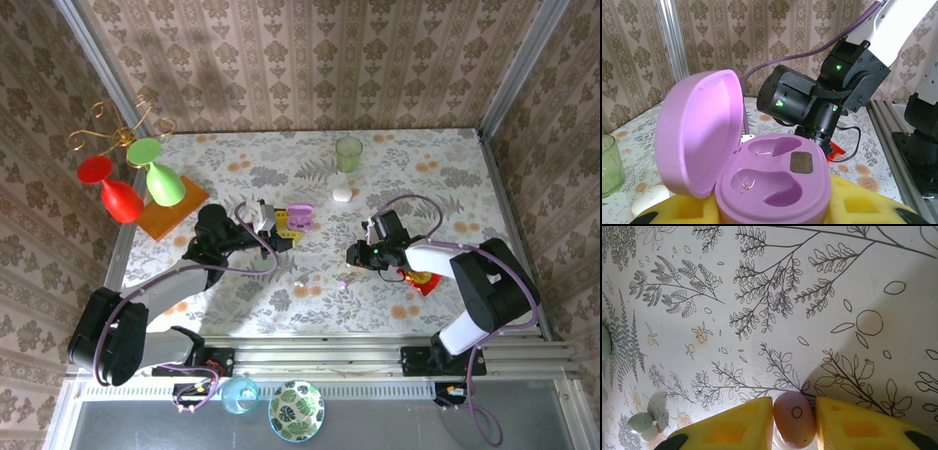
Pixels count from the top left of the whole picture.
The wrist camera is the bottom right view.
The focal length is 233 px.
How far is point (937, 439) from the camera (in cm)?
7.1
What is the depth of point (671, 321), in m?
0.15
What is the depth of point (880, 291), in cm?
7.5
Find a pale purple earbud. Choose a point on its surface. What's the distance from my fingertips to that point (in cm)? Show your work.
Where the fingertips would meet: pixel (795, 407), depth ≈ 9.3 cm
Pale purple earbud: pixel (794, 414), depth ≈ 8.8 cm
Ahead = object depth − fingertip depth = 8.8 − 9.3 = -0.5 cm
Right of the fingertips ≈ 0.0 cm
Down from the fingertips ≈ 0.1 cm
Straight-line distance = √(ahead² + right² + down²) = √((-0.5)² + 0.0² + 0.1²) = 0.5 cm
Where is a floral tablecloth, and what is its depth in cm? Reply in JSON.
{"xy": [838, 265], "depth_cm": 8.1}
